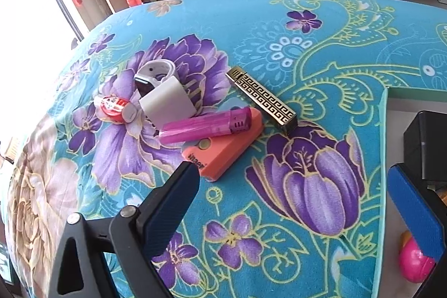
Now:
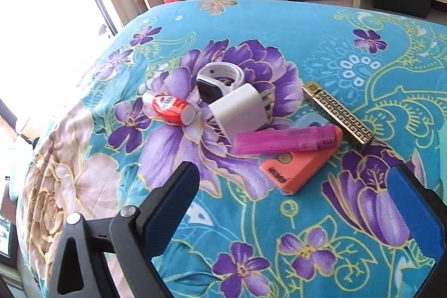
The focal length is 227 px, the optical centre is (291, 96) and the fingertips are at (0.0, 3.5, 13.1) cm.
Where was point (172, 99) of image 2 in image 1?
[116, 99]
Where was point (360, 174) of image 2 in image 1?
[285, 157]
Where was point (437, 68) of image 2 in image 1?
[379, 40]
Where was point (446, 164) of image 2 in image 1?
[383, 141]
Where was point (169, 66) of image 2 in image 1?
[118, 69]
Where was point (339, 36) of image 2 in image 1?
[272, 20]
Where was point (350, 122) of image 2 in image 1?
[269, 104]
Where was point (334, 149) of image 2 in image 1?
[252, 132]
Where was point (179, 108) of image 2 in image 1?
[120, 107]
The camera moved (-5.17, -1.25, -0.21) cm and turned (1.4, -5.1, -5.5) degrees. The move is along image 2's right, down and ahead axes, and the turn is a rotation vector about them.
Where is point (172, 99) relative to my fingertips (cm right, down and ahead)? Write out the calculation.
Match in image 1: (116, 99)
Lens distortion: too large to triangulate
Depth ≈ 21.9 cm
Right of the camera ≈ -12.7 cm
Down from the camera ≈ 0.2 cm
From the fingertips = (right, down, depth) - fingertips = (-12.7, 0.2, 21.9) - (0.0, 3.5, 13.1) = (-12.7, -3.3, 8.8) cm
Between the fingers? no
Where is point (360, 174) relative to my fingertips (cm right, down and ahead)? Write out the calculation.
Match in image 1: (285, 157)
Lens distortion: too large to triangulate
Depth ≈ 17.7 cm
Right of the camera ≈ 5.8 cm
Down from the camera ≈ 6.5 cm
From the fingertips = (right, down, depth) - fingertips = (5.8, 6.5, 17.7) - (0.0, 3.5, 13.1) = (5.8, 3.0, 4.6) cm
Between the fingers? no
